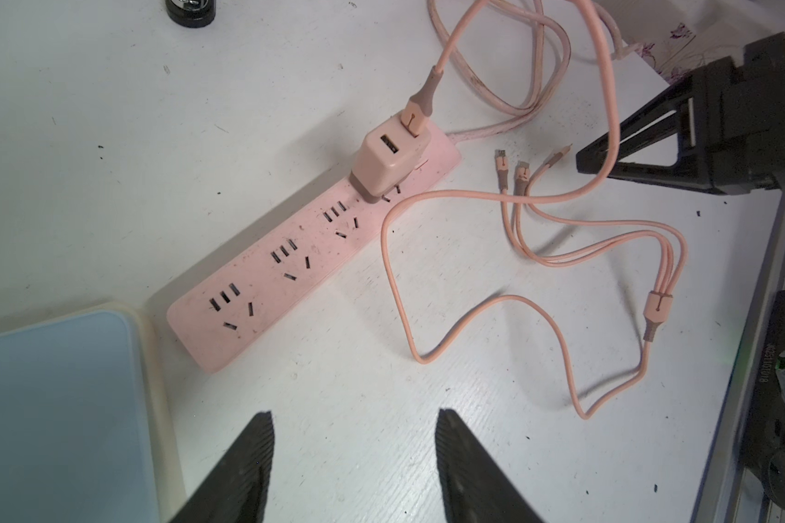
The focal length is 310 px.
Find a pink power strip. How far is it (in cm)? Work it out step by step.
Position in the image: (304, 252)
Edge pixels: (293, 214), (337, 270)
Span in the image = sqrt((337 - 293)**2 + (270 - 214)**2) = 71 px
True span ~ 4.4 cm
Distance = focal length * true span / span in the image = 310 * 4.4 / 71 = 19.2 cm
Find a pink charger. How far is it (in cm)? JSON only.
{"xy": [391, 162], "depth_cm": 17.6}
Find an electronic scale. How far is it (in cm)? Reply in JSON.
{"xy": [32, 409], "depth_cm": 13.9}
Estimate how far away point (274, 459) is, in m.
0.184
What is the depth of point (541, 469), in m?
0.220
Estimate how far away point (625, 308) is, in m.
0.279
